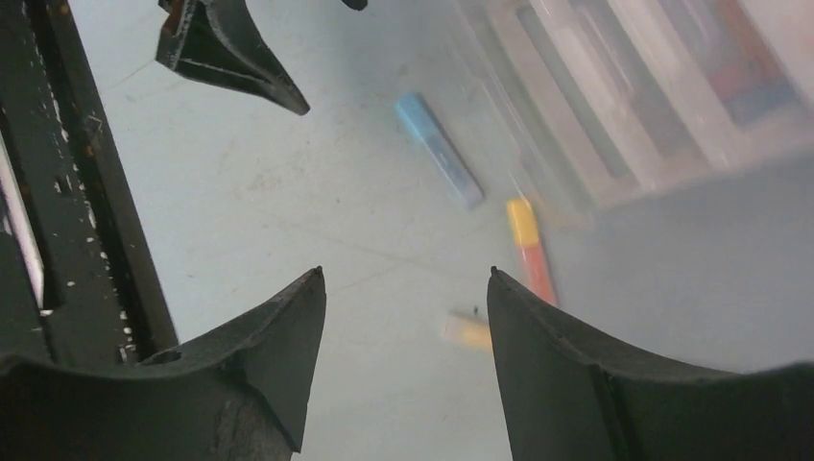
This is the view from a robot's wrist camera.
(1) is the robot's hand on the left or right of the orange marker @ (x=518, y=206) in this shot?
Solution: left
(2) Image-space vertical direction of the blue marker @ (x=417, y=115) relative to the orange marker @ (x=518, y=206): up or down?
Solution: up
